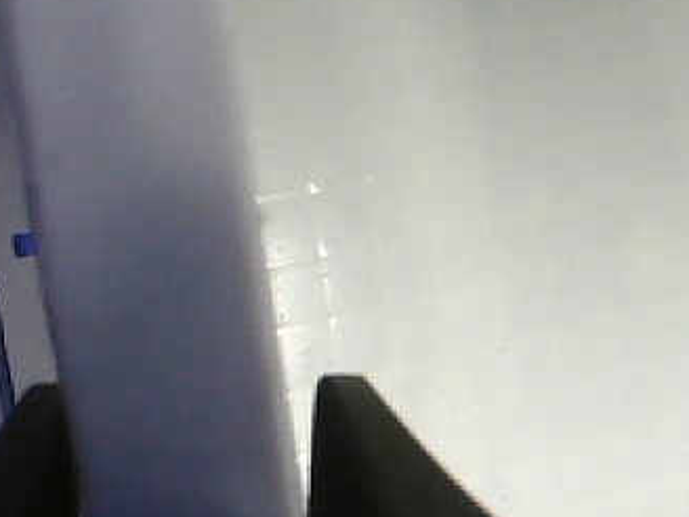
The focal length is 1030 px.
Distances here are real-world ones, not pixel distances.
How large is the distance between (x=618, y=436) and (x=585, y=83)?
0.351 feet

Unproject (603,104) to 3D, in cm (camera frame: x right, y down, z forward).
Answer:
(7.9, -4.8, 33.1)

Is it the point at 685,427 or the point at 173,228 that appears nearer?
the point at 173,228

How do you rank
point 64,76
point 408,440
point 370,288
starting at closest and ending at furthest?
point 64,76
point 408,440
point 370,288

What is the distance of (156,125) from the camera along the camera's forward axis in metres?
0.081

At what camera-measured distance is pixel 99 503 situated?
0.086 m

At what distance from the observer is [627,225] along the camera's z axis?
1.096ft

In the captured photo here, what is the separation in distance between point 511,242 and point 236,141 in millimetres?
244

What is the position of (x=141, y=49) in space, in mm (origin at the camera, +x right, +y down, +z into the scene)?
(-16, -16, 80)

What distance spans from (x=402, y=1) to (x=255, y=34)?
0.155 ft

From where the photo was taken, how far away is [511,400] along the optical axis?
0.318 metres

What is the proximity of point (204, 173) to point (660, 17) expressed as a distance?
11.32 inches

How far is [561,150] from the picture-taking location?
1.069 ft

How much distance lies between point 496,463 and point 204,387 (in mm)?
243

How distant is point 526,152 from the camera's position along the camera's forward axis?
0.322 meters

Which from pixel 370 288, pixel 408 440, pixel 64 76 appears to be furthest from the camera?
pixel 370 288

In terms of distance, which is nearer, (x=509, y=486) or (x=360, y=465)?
(x=360, y=465)

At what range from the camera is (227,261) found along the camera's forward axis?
0.274ft

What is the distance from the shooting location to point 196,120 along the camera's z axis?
81 mm

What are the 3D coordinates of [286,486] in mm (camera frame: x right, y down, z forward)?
(-5, 19, 89)

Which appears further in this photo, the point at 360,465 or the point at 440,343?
the point at 440,343

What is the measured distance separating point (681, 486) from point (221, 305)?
11.21 inches

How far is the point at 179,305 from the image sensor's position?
3.28 inches
